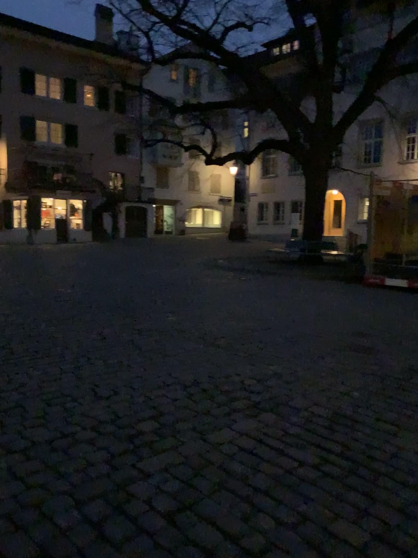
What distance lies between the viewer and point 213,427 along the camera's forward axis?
303cm

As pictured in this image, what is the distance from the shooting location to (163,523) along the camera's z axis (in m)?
2.07

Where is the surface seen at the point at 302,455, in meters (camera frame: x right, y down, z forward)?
(0.55, 1.07, 2.69)

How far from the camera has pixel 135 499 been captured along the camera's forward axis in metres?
2.24

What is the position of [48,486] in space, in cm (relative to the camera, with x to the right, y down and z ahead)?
(-81, 107, 233)

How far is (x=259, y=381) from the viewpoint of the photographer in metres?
3.89

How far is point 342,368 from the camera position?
429 centimetres

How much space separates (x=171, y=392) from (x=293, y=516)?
163 centimetres

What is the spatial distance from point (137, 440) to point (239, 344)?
7.52 feet

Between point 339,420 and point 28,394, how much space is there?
7.45 feet

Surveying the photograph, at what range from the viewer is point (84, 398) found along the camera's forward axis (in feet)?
11.2

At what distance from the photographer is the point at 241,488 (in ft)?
7.70

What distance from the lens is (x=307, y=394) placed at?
363cm

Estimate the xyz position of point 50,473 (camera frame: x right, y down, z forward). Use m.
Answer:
(-0.84, 1.06, 2.44)

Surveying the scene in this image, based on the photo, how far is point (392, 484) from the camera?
8.01 feet
